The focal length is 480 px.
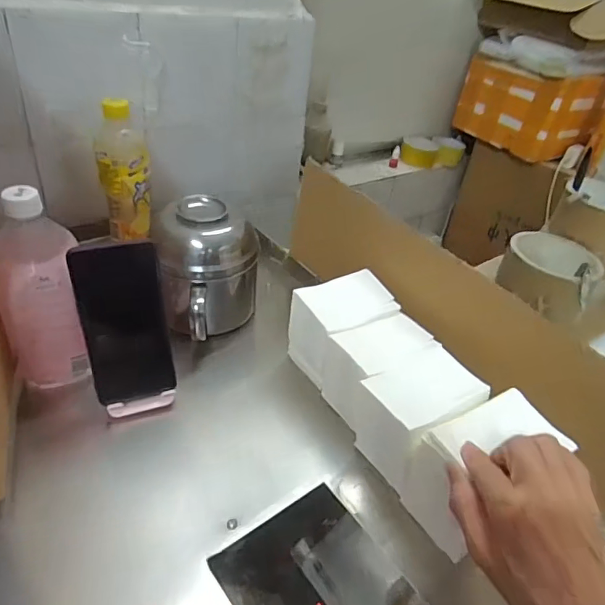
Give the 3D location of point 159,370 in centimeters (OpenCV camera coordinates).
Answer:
(-14.6, 6.9, 49.2)

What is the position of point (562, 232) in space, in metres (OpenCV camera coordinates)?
(0.321, -0.086, 0.596)

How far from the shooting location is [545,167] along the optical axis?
3.617 ft

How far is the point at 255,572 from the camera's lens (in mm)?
453

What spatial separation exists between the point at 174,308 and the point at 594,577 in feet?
1.531

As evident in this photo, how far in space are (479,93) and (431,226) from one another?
0.348 metres

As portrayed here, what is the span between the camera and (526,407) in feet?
1.343

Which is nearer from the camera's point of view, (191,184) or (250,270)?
(250,270)

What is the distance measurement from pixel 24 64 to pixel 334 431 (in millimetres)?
557

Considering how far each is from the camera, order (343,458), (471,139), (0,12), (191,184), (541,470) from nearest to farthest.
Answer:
1. (541,470)
2. (343,458)
3. (0,12)
4. (191,184)
5. (471,139)

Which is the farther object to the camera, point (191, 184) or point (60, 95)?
point (191, 184)

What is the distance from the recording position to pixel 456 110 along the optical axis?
3.959 feet

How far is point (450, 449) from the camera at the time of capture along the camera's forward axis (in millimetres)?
370

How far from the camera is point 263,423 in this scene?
0.511m

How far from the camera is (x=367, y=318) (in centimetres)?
52.4

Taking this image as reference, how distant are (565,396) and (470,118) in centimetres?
94.0

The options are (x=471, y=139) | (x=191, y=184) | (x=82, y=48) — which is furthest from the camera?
(x=471, y=139)

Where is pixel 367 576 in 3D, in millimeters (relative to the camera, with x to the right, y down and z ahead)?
(70, 293, 516)

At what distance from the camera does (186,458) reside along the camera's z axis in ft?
1.587

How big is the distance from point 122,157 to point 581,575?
0.608 metres

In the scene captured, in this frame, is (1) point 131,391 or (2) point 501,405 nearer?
(2) point 501,405

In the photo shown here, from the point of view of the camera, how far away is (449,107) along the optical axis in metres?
1.208

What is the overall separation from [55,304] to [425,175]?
0.992 meters
